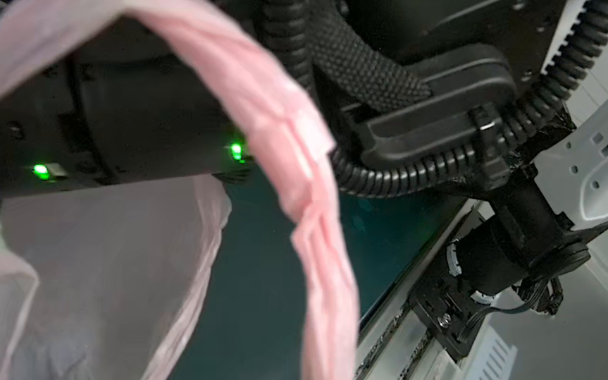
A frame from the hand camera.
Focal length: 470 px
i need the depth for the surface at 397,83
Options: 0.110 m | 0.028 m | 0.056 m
0.110 m
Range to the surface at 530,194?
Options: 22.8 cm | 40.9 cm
40.9 cm
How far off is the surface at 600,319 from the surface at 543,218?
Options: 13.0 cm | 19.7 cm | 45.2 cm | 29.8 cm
29.8 cm
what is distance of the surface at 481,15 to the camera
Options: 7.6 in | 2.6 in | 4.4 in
4.4 in
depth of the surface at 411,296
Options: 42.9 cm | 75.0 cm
42.9 cm
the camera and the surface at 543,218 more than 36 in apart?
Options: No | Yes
No
